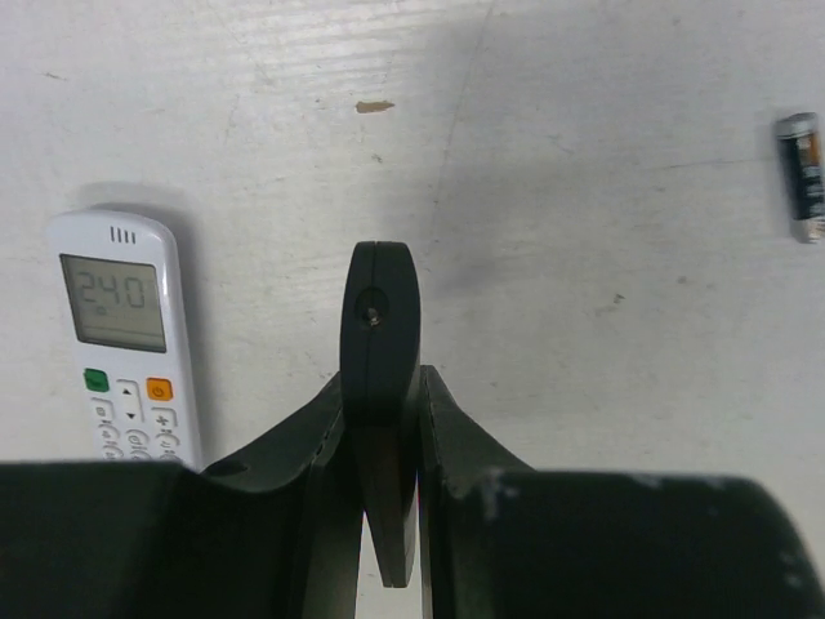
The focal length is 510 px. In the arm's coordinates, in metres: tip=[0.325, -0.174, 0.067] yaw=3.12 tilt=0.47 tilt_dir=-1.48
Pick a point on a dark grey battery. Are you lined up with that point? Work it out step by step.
Dark grey battery: pixel (797, 132)
Spot straight below the gripper: (392, 373)
Offset right in the picture: about 0.126 m
Offset up in the picture: about 0.065 m
Picture right, in the arm's axes = (cos(yaw), sin(yaw)) = (cos(3.12), sin(3.12)) = (-1.000, 0.022)
Picture up, in the arm's axes = (-sin(yaw), cos(yaw)) = (-0.022, -1.000)
Move = offset right * picture right + offset up * picture up = 0.126 * (-1.000, 0.022) + 0.065 * (-0.022, -1.000) = (-0.127, -0.062) m
Target = tip + move = (0.325, -0.174) + (-0.127, -0.062) = (0.198, -0.236) m
Length of the move = sqrt((-0.127)^2 + (-0.062)^2) = 0.141 m
Lined up (within 0.02 m)? 0.141 >= 0.02, so no
